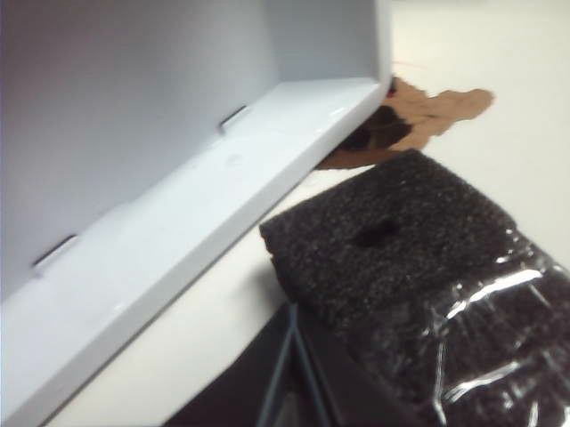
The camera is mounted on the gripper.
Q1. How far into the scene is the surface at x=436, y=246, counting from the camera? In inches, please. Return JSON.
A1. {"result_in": 4.6}

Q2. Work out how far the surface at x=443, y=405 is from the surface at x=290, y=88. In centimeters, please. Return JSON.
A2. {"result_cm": 18.0}

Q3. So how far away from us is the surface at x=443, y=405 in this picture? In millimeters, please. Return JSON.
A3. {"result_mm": 89}

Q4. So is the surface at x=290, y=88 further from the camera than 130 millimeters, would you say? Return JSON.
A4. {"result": true}

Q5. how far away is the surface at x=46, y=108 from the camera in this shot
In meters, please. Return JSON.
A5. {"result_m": 0.149}

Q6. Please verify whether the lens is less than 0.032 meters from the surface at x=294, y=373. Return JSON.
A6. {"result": false}

